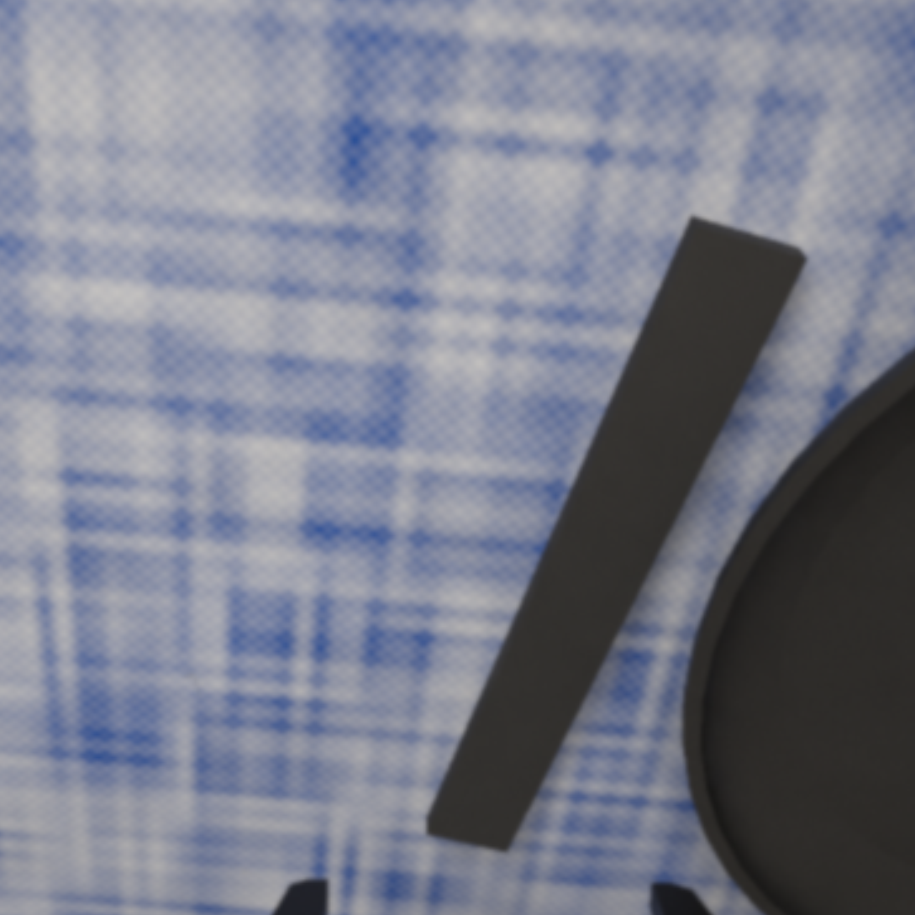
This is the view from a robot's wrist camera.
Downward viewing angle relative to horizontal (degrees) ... 59
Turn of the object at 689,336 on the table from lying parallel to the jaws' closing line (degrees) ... 74
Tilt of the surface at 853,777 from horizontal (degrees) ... 0
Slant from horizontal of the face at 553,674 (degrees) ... 0
